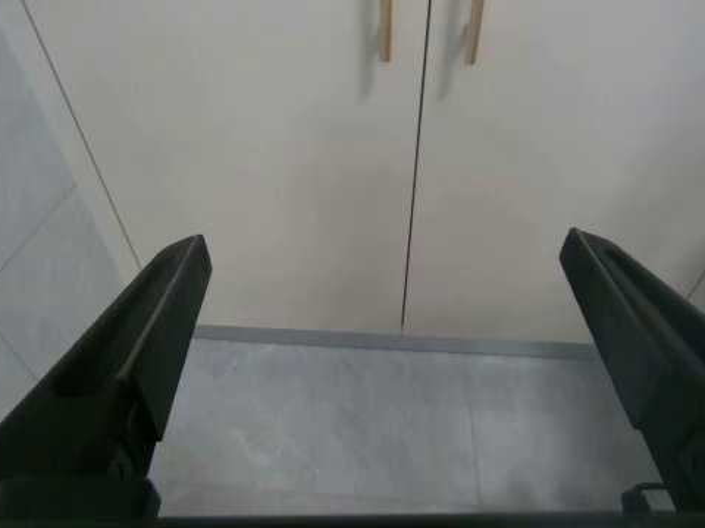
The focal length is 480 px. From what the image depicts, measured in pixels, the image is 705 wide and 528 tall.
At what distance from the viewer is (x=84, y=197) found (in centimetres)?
58.3

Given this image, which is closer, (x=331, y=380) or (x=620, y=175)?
(x=620, y=175)

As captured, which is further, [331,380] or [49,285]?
[331,380]

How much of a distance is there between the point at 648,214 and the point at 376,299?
1.198 ft

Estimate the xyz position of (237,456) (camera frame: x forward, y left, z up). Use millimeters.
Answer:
(726, 176, -294)

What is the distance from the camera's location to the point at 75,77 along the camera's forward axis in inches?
19.18

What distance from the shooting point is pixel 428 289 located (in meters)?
0.688

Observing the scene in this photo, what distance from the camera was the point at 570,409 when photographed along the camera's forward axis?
2.596 feet

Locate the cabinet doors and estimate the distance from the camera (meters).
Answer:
[323, 162], 0.544 meters

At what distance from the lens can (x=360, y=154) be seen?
0.534 meters

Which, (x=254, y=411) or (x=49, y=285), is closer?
(x=49, y=285)

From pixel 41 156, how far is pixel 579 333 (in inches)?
29.65

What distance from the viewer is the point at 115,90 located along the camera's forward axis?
1.624ft

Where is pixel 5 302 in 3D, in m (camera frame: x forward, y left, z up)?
(0.468, 0.341, -0.038)

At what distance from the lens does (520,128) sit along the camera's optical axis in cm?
50.4

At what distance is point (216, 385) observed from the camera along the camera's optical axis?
80.8 centimetres

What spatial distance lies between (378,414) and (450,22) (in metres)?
0.580

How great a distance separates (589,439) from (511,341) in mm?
200
